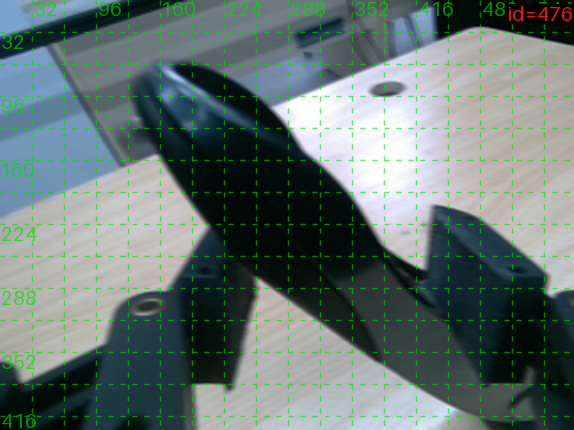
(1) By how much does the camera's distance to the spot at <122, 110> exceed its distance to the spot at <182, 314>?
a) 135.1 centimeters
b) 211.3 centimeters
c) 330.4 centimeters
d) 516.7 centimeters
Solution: a
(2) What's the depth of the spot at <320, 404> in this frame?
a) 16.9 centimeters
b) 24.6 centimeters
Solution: b
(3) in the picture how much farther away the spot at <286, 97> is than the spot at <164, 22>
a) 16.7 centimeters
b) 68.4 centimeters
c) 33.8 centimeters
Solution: b
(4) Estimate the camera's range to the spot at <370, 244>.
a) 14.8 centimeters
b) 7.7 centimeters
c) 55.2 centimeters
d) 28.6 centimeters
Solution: b
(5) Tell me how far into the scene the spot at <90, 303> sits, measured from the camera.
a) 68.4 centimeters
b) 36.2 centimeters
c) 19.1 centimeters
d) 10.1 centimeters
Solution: b
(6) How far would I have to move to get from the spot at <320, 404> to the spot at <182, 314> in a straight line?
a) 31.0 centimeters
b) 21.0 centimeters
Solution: b
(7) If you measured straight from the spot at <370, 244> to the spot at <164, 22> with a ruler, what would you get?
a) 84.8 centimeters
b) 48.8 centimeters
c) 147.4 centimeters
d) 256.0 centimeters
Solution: c
